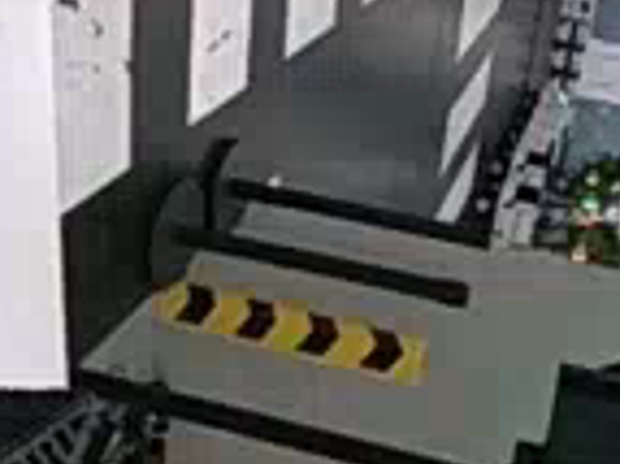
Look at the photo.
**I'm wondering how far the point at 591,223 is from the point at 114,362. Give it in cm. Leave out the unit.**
965.6

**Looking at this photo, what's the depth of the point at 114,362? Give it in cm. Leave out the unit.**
273.7

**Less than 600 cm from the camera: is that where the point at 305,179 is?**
yes

